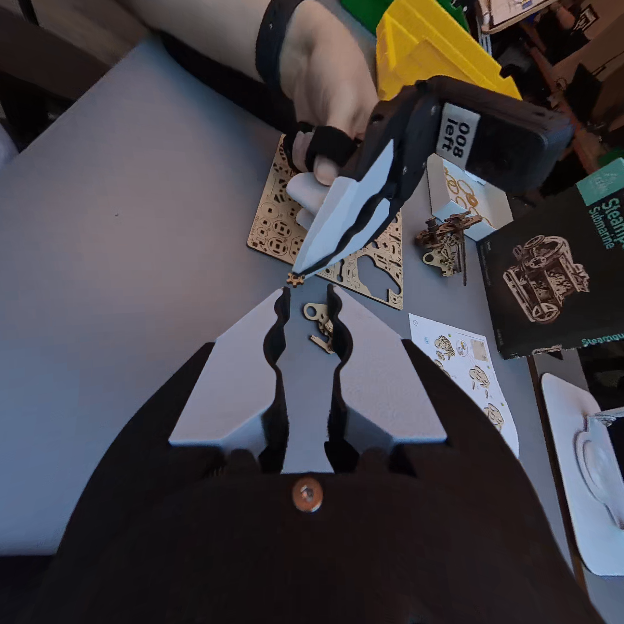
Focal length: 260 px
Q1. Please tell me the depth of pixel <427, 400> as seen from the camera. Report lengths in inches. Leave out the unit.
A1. 2.9

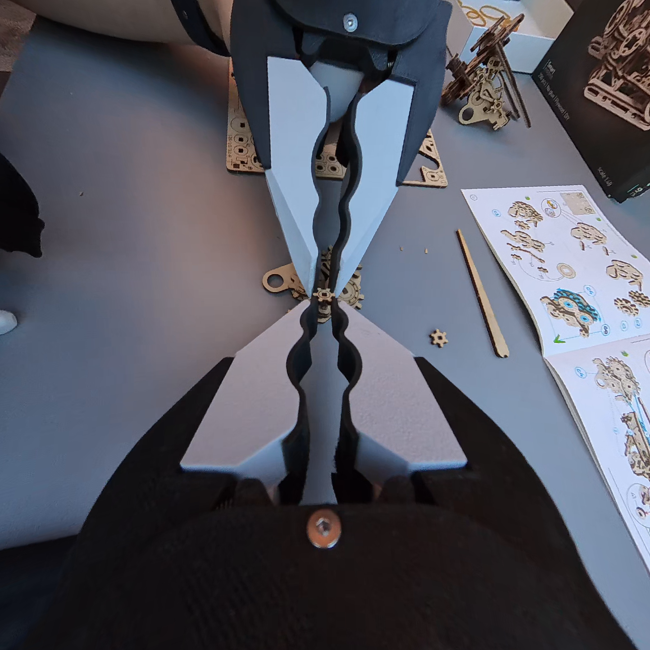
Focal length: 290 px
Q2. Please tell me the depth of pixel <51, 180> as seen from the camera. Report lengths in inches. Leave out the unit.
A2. 7.4

